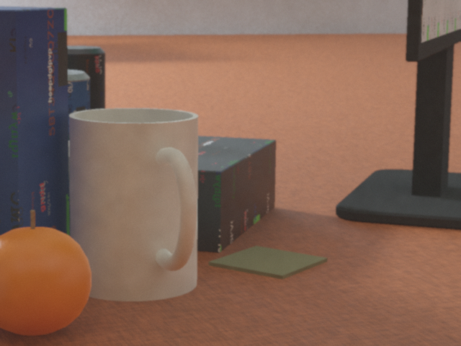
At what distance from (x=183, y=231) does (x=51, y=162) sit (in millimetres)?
103

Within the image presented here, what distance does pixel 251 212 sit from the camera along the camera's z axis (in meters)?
0.883

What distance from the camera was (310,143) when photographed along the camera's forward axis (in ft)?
4.416

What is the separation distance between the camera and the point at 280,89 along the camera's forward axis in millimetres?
2020

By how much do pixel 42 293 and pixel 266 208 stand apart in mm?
374

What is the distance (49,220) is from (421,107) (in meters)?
0.394

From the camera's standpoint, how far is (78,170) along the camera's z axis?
681mm

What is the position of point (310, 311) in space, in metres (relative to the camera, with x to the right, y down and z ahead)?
(0.047, 0.082, 0.663)

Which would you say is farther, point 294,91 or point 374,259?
point 294,91

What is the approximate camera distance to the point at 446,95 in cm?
96.2

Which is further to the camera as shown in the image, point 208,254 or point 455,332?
point 208,254

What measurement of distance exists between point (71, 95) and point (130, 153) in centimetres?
17.7

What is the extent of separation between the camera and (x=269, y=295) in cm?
69.5

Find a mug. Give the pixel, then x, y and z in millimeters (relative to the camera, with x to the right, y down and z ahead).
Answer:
(135,200), at (-56, 17, 669)

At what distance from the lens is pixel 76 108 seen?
2.722 ft

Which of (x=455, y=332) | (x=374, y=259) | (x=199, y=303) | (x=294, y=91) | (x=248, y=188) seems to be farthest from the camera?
(x=294, y=91)

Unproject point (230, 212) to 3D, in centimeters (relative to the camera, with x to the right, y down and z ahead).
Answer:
(0.0, 2.9, 82.3)

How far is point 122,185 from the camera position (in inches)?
26.27
